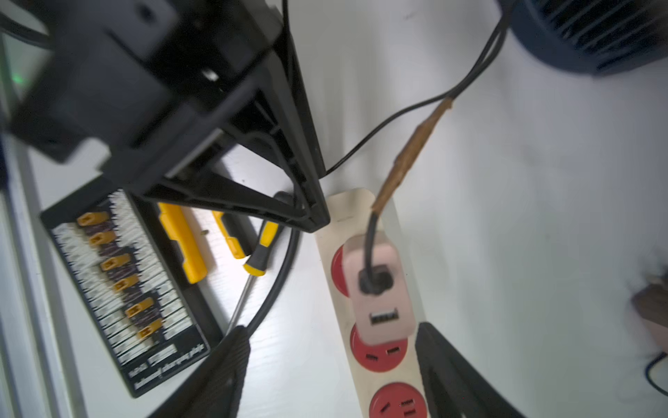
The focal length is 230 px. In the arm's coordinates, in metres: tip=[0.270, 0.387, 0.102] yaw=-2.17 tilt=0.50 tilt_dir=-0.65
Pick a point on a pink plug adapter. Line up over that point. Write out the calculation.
Pink plug adapter: at (383, 312)
Where the gripper would land: (329, 290)
Error right in the image ≈ 0.024 m
Error up in the image ≈ 0.006 m (measured in the arm's xy plane; from this camera angle, the point appears below the landing spot)
Image right, in the arm's axes = (cos(yaw), sin(yaw)) = (cos(-2.17), sin(-2.17)) = (-0.564, -0.826)
Image up, in the arm's axes = (-sin(yaw), cos(yaw)) = (0.826, -0.564)
Move = error right × image right + error up × image up = 0.024 × (-0.564, -0.826) + 0.006 × (0.826, -0.564) = (-0.009, -0.023) m
Target = tip + move = (0.270, 0.387) + (-0.009, -0.023) = (0.261, 0.364) m
Distance to move = √((-0.009)² + (-0.023)²) = 0.025 m
Lined up already (within 0.02 m)? 0.025 ≥ 0.02, so no
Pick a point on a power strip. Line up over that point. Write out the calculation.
Power strip: at (390, 389)
Where the gripper would land: (329, 290)
Error right in the image ≈ 0.041 m
Error up in the image ≈ -0.059 m
Image right, in the arm's axes = (cos(yaw), sin(yaw)) = (cos(-2.17), sin(-2.17)) = (-0.564, -0.826)
Image up, in the arm's axes = (-sin(yaw), cos(yaw)) = (0.826, -0.564)
Move = error right × image right + error up × image up = 0.041 × (-0.564, -0.826) + (-0.059) × (0.826, -0.564) = (-0.072, -0.001) m
Target = tip + move = (0.270, 0.387) + (-0.072, -0.001) = (0.198, 0.386) m
Distance to move = √((-0.072)² + (-0.001)²) = 0.072 m
Lined up already (within 0.02 m)? 0.072 ≥ 0.02, so no
